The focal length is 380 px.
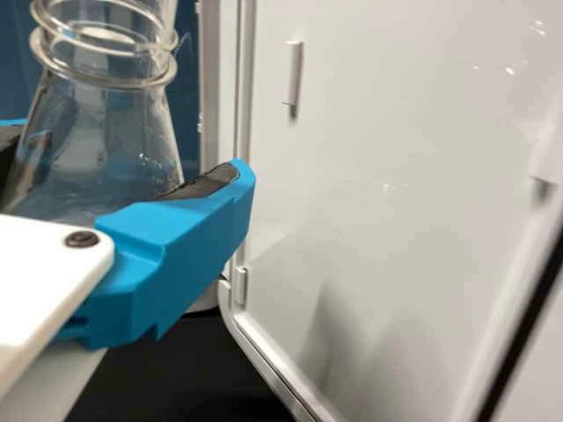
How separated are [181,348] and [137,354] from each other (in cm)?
3.7

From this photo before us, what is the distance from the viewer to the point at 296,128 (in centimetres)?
22.7

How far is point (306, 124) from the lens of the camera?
218 millimetres

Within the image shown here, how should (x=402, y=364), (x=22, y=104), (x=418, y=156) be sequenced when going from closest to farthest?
(x=418, y=156) → (x=402, y=364) → (x=22, y=104)

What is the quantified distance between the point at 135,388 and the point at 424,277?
0.820 ft

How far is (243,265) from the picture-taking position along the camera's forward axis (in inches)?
12.58

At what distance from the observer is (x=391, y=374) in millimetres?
199

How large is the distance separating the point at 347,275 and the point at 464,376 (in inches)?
2.87

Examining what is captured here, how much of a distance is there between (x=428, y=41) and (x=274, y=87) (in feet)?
0.349

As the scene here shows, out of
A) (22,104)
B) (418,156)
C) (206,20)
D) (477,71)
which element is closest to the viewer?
(477,71)

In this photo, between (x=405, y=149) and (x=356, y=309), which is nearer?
(x=405, y=149)

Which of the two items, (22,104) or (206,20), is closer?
(206,20)

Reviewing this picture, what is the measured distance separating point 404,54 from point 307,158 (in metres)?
0.081

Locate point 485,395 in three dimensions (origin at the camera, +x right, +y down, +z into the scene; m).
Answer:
(0.083, 0.074, 0.155)

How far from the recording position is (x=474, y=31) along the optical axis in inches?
5.29

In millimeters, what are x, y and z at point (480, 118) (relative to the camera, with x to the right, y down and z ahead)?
(72, -33, 138)

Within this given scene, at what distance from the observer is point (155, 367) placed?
1.066 feet

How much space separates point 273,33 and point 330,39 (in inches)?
1.99

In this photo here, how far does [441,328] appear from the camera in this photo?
169 millimetres

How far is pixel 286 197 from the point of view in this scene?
249 millimetres

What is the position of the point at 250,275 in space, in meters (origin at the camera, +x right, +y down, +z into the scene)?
(-0.023, 0.053, 0.314)

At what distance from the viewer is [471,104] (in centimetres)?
14.0

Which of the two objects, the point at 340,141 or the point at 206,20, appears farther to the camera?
the point at 206,20
